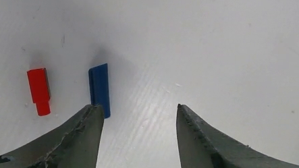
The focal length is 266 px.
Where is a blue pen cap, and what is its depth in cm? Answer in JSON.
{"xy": [100, 89], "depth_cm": 19.6}
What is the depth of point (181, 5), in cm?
21.3
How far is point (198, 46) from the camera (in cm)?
22.0
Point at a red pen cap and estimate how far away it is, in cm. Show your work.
Pixel: (38, 90)
Edges: (36, 69), (43, 116)
Size in the image = √((43 - 36)² + (116 - 69)²) = 48 px
Actual size ≈ 3.4 cm
Depth = focal length · actual size / size in the image = 266 · 3.4 / 48 = 18.8 cm
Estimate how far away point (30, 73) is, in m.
0.181
